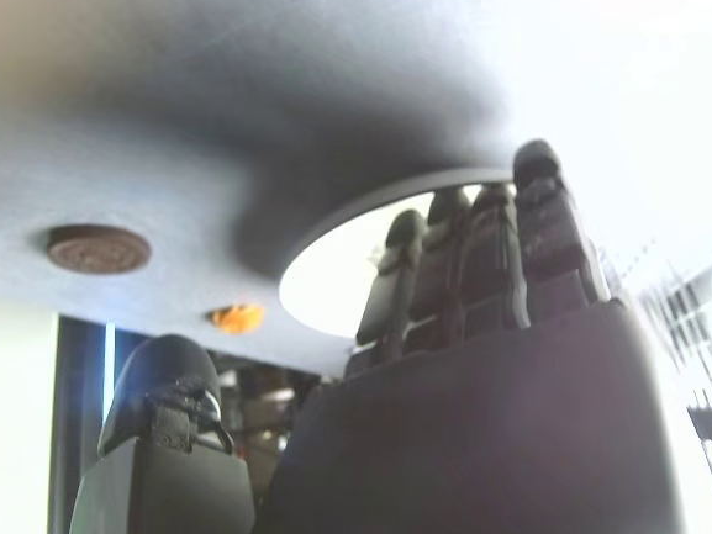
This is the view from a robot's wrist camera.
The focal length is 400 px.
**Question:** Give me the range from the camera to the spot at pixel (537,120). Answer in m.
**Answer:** 0.180

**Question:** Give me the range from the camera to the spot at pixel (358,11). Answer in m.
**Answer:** 0.125

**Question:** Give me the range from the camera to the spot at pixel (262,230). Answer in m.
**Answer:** 0.235

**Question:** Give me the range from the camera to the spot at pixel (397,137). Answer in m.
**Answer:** 0.179

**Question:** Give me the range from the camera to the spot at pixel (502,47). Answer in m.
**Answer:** 0.145

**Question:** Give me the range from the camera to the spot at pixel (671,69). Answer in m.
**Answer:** 0.164

